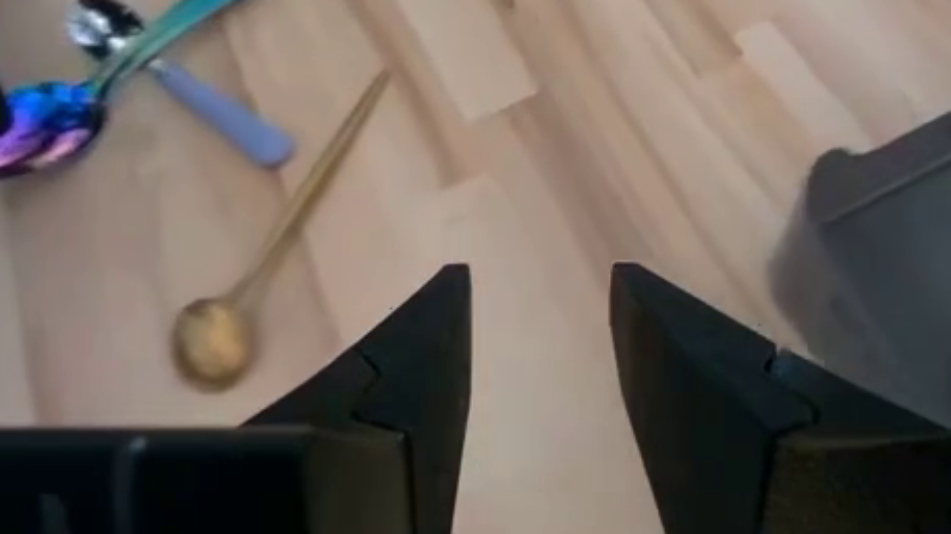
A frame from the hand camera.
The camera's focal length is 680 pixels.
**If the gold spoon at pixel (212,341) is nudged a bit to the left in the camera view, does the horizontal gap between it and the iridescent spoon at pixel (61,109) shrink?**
Yes

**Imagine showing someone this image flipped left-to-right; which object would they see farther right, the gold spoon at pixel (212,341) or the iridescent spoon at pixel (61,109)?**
The iridescent spoon

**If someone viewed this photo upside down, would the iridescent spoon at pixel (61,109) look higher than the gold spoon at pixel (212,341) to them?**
No

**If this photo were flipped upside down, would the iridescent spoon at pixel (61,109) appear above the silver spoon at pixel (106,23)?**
Yes

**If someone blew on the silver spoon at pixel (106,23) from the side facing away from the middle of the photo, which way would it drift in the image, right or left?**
Right

